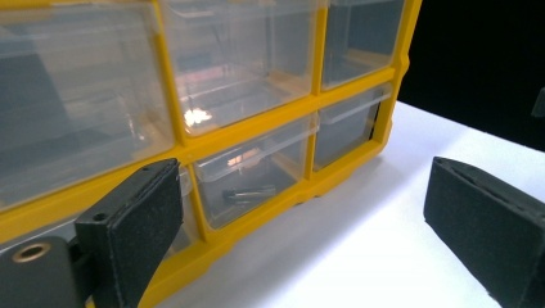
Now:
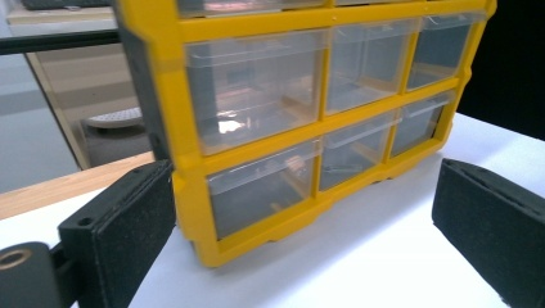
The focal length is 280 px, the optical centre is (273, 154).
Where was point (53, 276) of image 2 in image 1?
on the gripper
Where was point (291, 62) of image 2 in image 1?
[91, 63]
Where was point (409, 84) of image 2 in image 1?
[324, 79]
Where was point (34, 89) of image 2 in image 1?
out of view
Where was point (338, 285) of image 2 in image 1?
out of view
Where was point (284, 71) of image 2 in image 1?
[82, 78]
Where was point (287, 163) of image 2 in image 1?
hidden
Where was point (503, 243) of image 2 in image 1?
on the gripper
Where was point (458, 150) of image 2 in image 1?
[401, 151]
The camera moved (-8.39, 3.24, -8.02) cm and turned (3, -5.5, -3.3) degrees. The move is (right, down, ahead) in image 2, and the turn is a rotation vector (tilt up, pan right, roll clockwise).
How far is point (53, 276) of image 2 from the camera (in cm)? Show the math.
Same point in image 1: it moves with the camera, so can't triangulate
Depth by eye: about 5.1 cm
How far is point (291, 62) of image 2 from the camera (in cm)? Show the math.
Same point in image 1: (91, 63)
Lens distortion: small
Without the rotation = (91, 63) rotated by (-3, 5.5, 3.3) degrees = (134, 75)
Parallax in x = 134 - 291 = -157 px
Pixels from centre = 134 - 273 = -139 px
Depth = (focal length * move right - pixels from centre * move ahead) / parallax = (280 * (-8.39) - (-139) * (-8.02)) / (-157) = (-2349.2 - 1114.78) / (-157) = -3463.98 / (-157) = 22.1 cm
